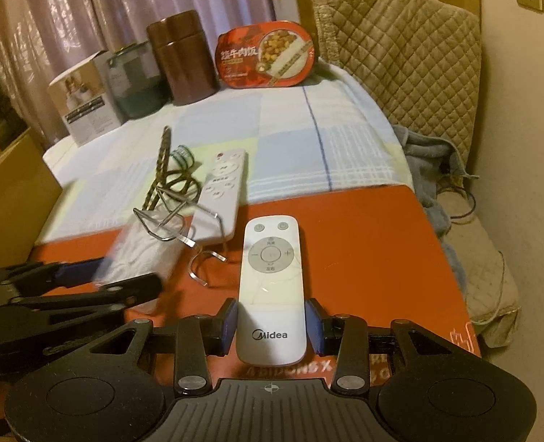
(1) Which is the closer of the two, the surface at (x=72, y=167) or the surface at (x=450, y=246)?
Solution: That's the surface at (x=72, y=167).
(2) Can you tell how far the surface at (x=164, y=41) is from the camera?
Solution: It's about 0.407 meters away.
(3) Find the real distance, not the image one, between the surface at (x=450, y=246) and the surface at (x=164, y=41).
Solution: Close to 0.729 meters.
(4) is the surface at (x=291, y=139) more distant from the lens than the surface at (x=299, y=82)
Solution: no
(5) Looking at this photo, what's the depth of the surface at (x=246, y=106)?
Solution: It's about 0.421 meters away.
(6) What's the range from the camera to the surface at (x=130, y=211)?
Solution: Around 0.285 meters.
(7) How far off is the surface at (x=299, y=82) from the surface at (x=130, y=211)?
Solution: 0.366 meters
